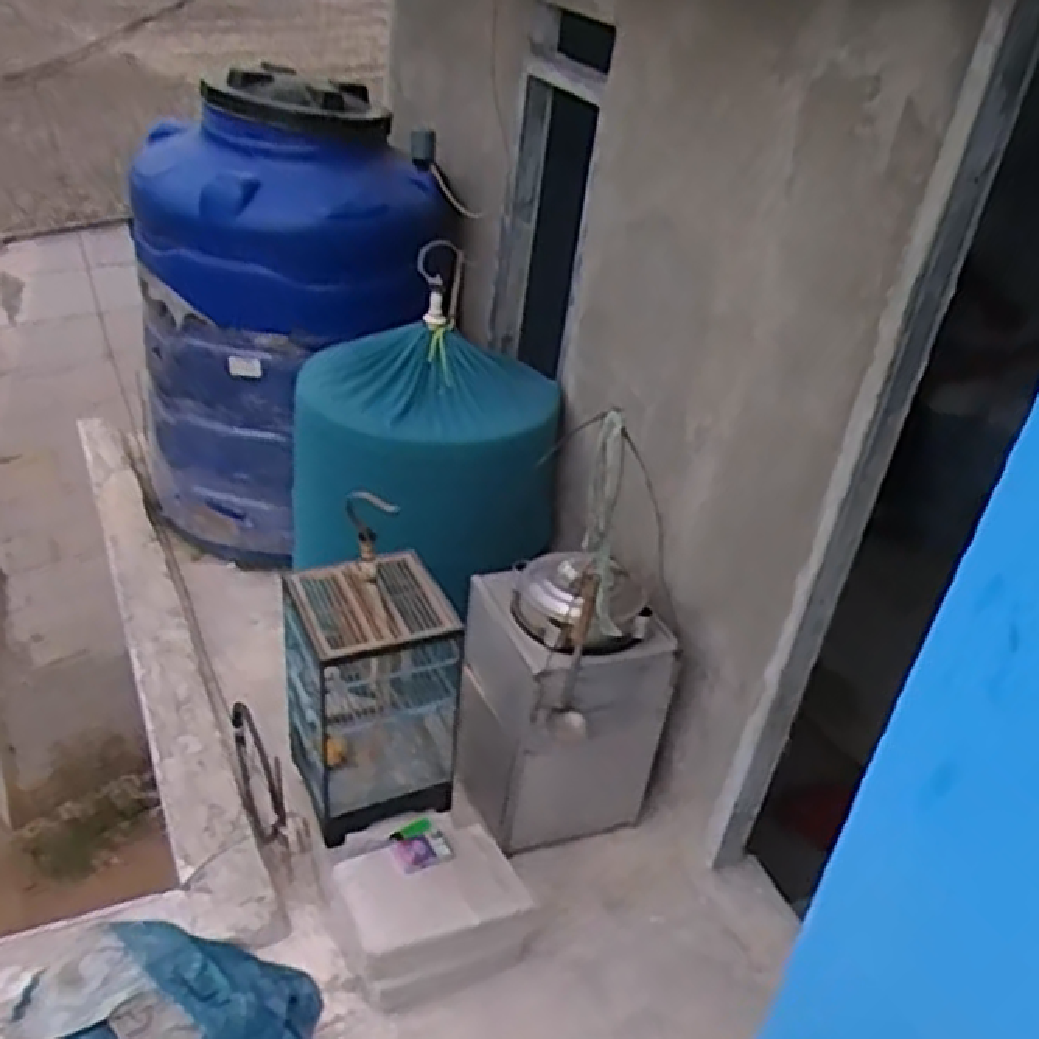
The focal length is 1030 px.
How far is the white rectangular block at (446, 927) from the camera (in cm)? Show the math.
Edges: (340, 946), (519, 878)
Actual span ≈ 32.8 cm
Span in the image = √((519 - 340)² + (946 - 878)²) = 191 px
Depth = focal length × actual span / span in the image = 1030 × 32.8 / 191 = 176.9 cm
